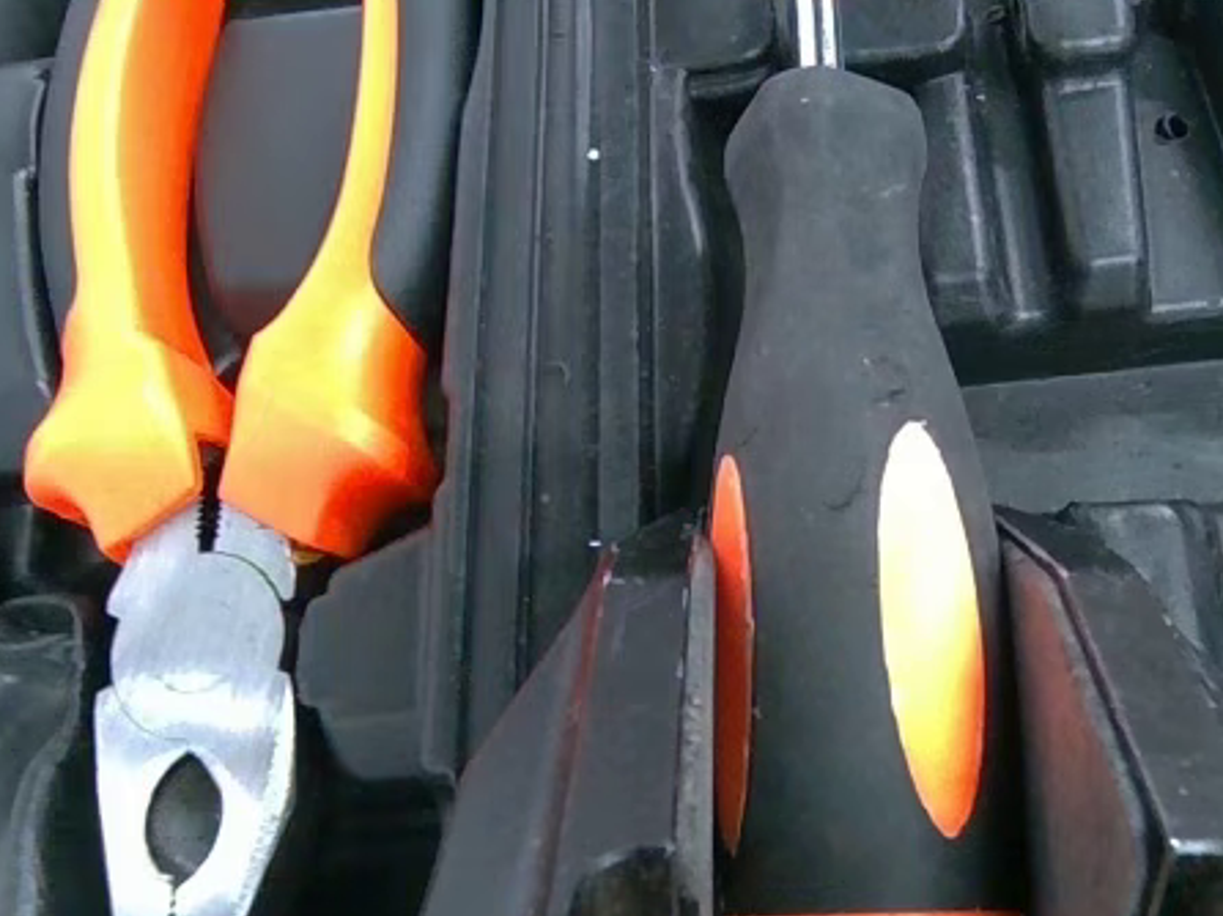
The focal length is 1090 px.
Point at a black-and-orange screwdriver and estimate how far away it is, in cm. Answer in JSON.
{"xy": [867, 626], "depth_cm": 7.4}
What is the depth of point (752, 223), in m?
0.095
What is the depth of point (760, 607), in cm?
7.7
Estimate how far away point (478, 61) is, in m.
0.121
